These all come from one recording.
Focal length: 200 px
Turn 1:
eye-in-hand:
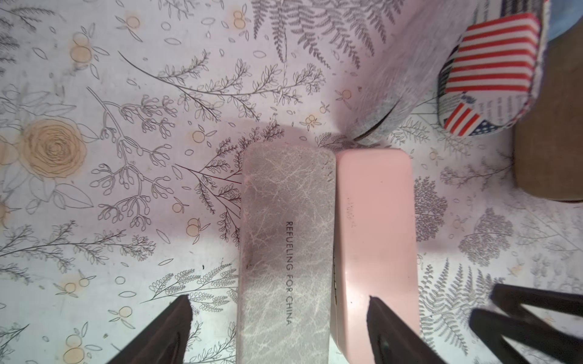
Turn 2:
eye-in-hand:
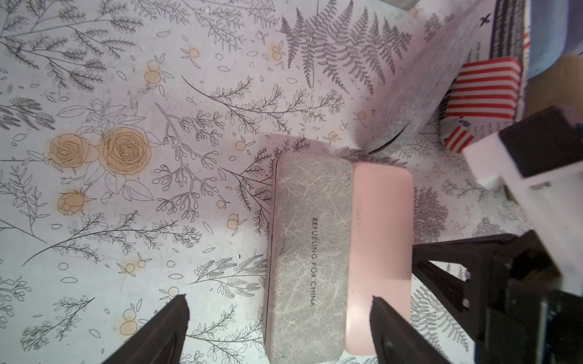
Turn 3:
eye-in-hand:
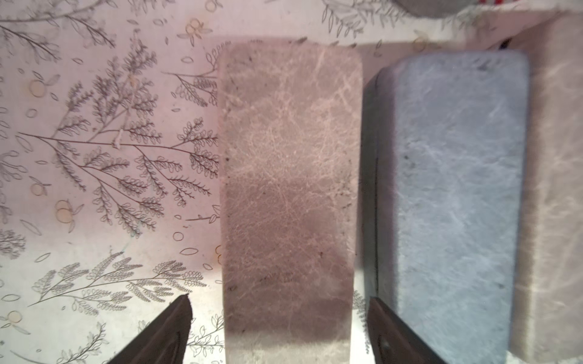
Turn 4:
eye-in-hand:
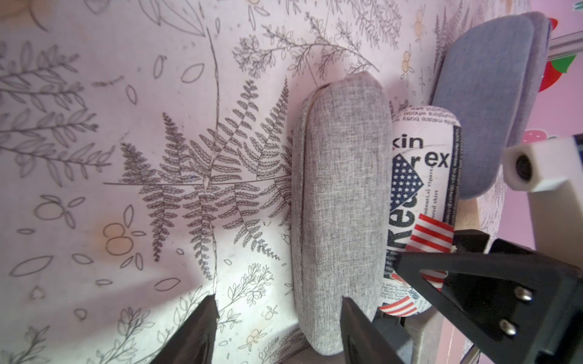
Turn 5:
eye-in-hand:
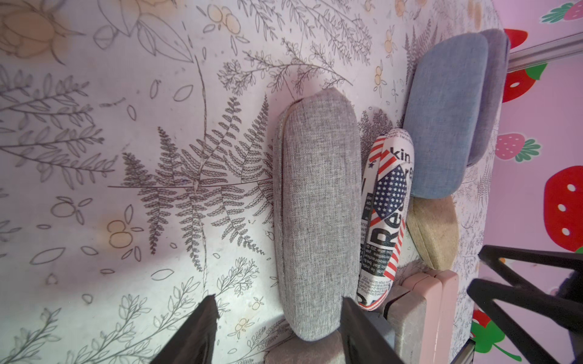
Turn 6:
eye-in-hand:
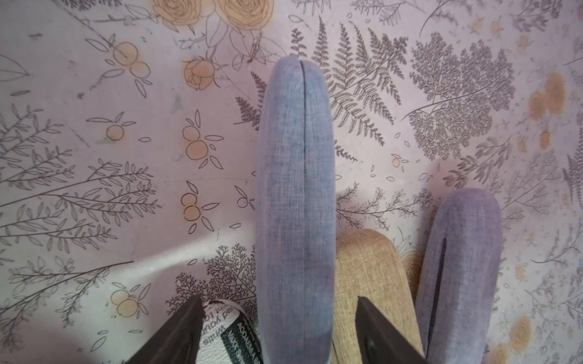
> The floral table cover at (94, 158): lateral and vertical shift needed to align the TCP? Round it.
left: 10 cm, up: 5 cm
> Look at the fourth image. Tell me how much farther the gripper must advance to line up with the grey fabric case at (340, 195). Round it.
4 cm
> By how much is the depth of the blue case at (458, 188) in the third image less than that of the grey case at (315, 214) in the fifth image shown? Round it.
3 cm
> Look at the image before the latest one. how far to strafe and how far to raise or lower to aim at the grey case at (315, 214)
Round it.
right: 2 cm, up: 2 cm
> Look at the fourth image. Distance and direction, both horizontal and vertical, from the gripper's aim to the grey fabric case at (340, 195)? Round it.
right: 3 cm, up: 3 cm
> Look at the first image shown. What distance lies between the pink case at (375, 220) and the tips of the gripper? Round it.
10 cm
